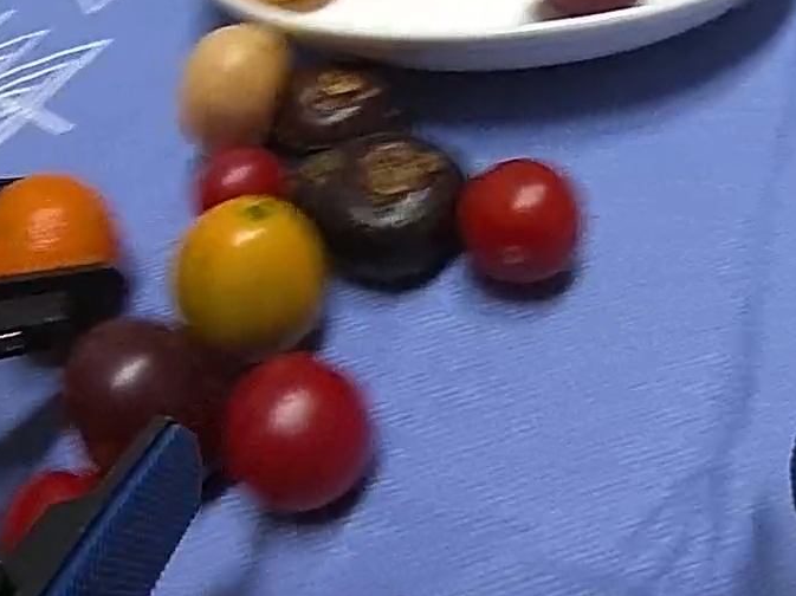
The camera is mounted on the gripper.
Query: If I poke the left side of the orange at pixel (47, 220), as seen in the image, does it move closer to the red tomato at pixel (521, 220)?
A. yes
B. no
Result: A
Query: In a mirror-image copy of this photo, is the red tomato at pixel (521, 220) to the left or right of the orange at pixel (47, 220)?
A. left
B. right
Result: A
